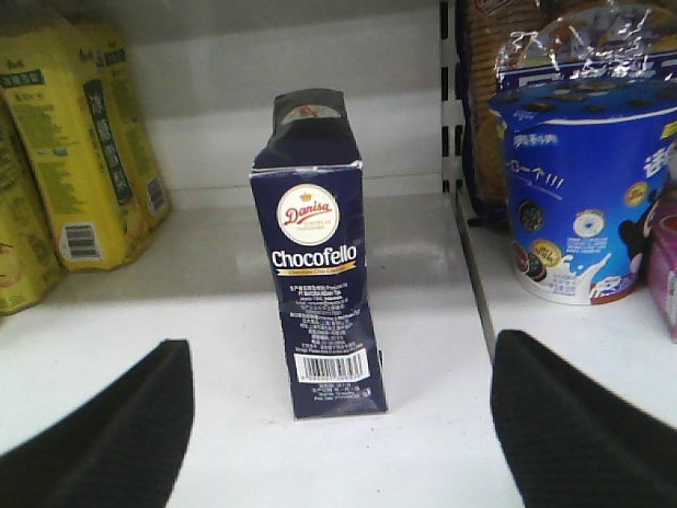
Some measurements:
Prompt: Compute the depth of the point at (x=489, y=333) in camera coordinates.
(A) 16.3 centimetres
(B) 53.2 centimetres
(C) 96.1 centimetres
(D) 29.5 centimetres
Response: (D)

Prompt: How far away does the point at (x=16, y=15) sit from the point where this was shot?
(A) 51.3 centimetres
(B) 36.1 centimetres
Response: (B)

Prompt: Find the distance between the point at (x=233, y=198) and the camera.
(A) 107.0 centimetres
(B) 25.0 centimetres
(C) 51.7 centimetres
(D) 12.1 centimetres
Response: (C)

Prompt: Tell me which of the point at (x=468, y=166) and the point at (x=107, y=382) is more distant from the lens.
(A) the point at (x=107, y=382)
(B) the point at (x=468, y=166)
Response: (B)

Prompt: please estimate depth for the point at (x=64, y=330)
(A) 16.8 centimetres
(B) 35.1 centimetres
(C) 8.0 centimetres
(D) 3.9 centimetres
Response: (B)

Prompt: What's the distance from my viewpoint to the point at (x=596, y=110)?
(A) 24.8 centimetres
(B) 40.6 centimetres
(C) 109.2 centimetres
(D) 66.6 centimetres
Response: (A)

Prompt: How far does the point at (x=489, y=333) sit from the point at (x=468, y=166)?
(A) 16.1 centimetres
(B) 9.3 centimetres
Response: (A)

